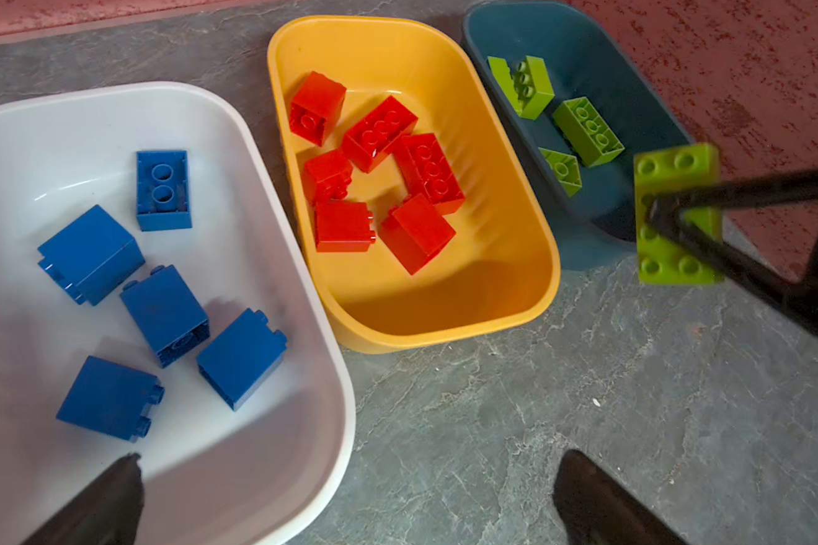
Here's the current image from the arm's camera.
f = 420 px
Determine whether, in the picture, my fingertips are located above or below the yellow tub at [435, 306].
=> Below
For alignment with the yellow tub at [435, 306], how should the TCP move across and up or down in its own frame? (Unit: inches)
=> Right: 2.6 inches / down: 3.5 inches
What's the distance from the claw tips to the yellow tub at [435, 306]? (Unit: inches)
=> Roughly 8.6 inches
